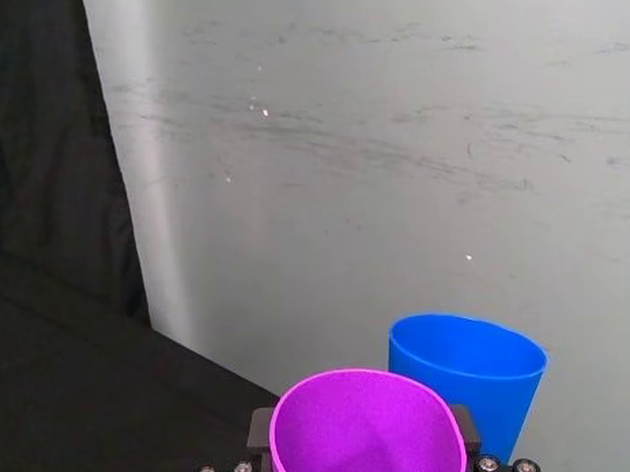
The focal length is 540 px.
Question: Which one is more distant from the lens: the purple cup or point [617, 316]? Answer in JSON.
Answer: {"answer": "point [617, 316]"}

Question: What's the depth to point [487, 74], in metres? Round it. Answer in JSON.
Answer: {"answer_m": 0.57}

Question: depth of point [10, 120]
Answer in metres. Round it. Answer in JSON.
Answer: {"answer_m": 0.79}

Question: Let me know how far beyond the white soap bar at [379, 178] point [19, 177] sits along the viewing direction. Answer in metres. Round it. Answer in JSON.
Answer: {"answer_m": null}

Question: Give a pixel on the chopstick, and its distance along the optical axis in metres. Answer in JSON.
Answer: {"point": null, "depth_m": null}

